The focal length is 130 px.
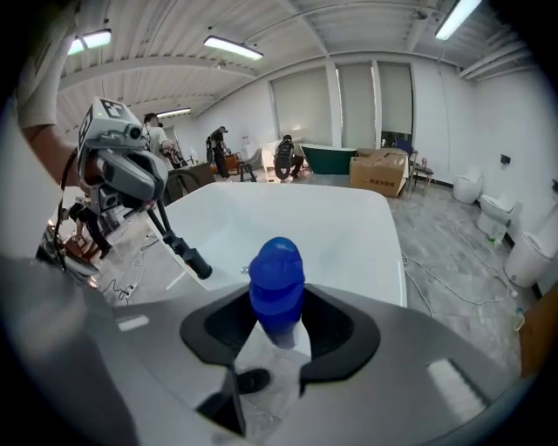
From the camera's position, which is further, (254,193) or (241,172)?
(241,172)

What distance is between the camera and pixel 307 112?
2.882m

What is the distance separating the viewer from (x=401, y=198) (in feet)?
5.325

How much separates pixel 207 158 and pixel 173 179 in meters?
2.123

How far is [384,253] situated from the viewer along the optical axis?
34.1 centimetres

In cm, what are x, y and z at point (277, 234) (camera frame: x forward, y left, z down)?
(105.1, 2.5, 12.2)

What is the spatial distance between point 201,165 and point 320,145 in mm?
2979

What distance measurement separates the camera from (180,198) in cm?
164.7

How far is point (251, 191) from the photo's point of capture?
104.4 centimetres

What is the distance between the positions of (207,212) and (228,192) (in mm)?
296

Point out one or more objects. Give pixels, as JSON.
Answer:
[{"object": "bottle", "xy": [277, 283]}]

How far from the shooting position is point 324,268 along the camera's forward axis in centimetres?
78.5

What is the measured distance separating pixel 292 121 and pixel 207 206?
11.356ft

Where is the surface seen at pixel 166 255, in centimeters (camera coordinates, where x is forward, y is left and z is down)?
(134.4, 146.3, 46.4)

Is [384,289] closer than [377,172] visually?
Yes

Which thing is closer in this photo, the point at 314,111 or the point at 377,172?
the point at 377,172

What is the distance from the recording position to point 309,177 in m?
2.927

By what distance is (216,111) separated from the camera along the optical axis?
384.1 centimetres
